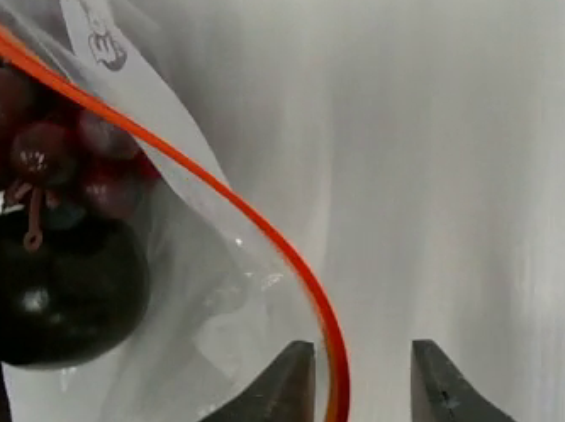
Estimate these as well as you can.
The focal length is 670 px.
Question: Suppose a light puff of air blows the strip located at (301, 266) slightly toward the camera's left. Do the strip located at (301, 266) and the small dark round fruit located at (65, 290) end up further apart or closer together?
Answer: Closer together.

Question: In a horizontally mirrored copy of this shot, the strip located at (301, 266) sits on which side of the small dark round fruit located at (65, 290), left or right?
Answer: Left.

